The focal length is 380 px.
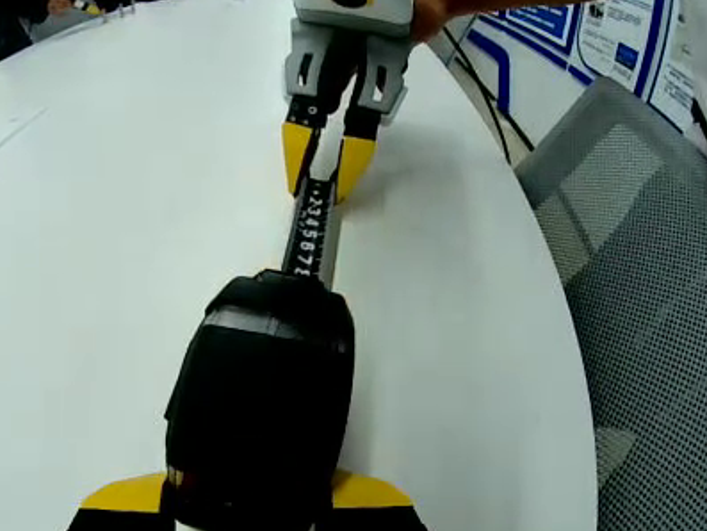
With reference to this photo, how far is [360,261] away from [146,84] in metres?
0.39

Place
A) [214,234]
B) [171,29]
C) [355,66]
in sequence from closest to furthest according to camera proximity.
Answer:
[214,234]
[355,66]
[171,29]

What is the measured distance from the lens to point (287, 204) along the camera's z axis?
0.26 m

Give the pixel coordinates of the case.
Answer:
[257, 401]

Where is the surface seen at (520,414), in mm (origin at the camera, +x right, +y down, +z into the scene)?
(96, 76, 181)

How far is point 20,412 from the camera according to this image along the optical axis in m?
0.12

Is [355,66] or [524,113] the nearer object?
[355,66]

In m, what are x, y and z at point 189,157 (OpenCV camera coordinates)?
(-0.130, -0.092, 0.282)

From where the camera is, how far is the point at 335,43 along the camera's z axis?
233 millimetres

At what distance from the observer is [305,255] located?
8.36 inches

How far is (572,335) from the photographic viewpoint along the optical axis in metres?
0.23

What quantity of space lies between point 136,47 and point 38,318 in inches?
25.80

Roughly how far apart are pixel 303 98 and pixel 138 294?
0.17 meters

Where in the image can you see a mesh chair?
(686, 387)

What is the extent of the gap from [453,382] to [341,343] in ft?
0.40

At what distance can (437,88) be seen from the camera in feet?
1.72

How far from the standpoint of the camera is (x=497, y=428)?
17.3cm

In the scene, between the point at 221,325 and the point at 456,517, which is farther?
the point at 456,517

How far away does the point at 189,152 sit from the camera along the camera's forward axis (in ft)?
0.94
